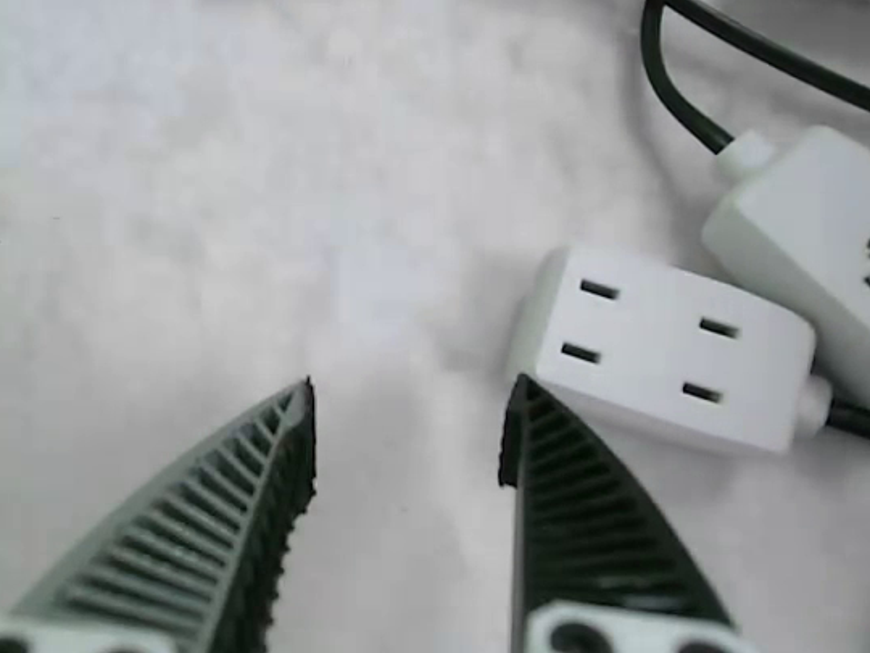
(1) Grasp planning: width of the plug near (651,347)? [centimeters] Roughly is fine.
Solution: Approximately 3 centimeters.
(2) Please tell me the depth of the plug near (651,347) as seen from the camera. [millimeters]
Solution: The camera is 129 millimeters from the plug near (651,347).
